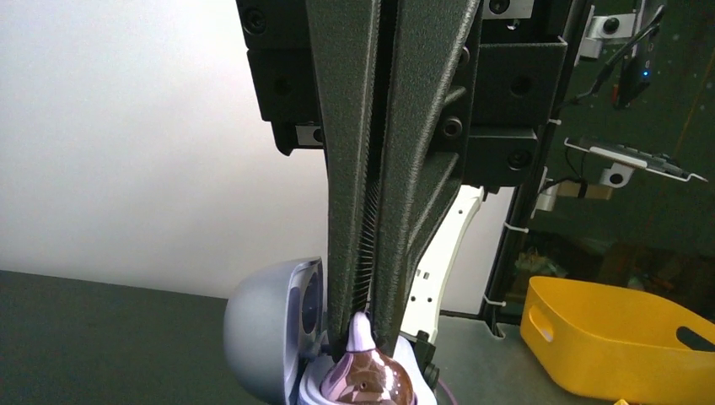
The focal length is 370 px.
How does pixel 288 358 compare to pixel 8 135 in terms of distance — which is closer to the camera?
pixel 288 358

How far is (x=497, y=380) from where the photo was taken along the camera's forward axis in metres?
0.58

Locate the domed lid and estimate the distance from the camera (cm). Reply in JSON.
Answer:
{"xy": [257, 337], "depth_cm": 7.0}

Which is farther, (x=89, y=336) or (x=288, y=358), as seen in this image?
(x=89, y=336)

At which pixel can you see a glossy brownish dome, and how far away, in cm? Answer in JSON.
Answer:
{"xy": [368, 381], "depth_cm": 6.9}

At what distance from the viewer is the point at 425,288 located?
411mm

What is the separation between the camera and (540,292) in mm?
700

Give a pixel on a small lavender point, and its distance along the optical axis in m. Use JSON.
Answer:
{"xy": [361, 330], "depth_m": 0.075}

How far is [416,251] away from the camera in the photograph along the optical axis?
0.336 feet

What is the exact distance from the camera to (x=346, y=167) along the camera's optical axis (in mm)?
80

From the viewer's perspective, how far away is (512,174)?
0.13 meters

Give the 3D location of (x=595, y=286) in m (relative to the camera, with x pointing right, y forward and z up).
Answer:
(0.465, 0.719, -0.160)

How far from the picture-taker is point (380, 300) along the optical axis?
0.258 feet

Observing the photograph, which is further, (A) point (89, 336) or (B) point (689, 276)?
(B) point (689, 276)

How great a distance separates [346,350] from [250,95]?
1.972 feet

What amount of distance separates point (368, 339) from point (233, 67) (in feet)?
2.02

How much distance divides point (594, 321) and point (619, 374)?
197 millimetres

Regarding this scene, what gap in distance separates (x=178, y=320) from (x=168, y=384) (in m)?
0.14

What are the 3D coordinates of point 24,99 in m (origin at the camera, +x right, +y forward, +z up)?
(-0.550, 0.595, 0.174)

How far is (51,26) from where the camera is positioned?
570 millimetres
